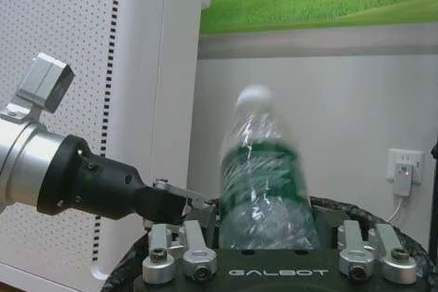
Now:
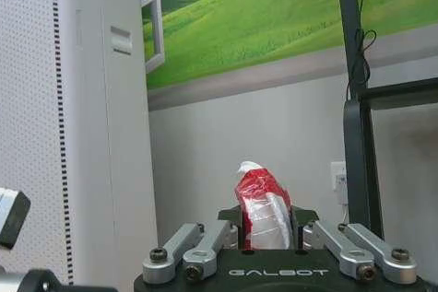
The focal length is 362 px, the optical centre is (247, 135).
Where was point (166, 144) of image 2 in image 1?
[196, 99]
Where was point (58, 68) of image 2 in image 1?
out of view
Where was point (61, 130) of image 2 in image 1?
[110, 56]
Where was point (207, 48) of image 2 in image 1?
[265, 0]
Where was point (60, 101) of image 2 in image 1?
[113, 21]
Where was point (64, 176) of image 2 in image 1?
[105, 112]
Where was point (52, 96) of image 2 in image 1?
[103, 12]
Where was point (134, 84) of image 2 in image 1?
[189, 21]
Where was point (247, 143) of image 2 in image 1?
[294, 113]
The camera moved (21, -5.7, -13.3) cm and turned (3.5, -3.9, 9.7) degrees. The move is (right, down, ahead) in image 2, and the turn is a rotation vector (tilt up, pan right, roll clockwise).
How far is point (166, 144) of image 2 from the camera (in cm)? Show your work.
Same point in image 1: (196, 99)
Lens distortion: small
With the camera's turn undone = (196, 99) rotated by (-3.5, 3.9, -9.7) degrees = (218, 128)
Disparity in x = 218 - 166 = 52 px
Pixels from centre = 218 - 247 = -29 px
Depth = (focal length * move right - pixels from centre * move ahead) / disparity = (362 * 21 - (-29) * (-13.3)) / 52 = (7602 - 385.7) / 52 = 7216.3 / 52 = 138.8 cm
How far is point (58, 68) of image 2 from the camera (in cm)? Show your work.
Same point in image 1: out of view, so can't triangulate
Depth by eye ~ 88.1 cm
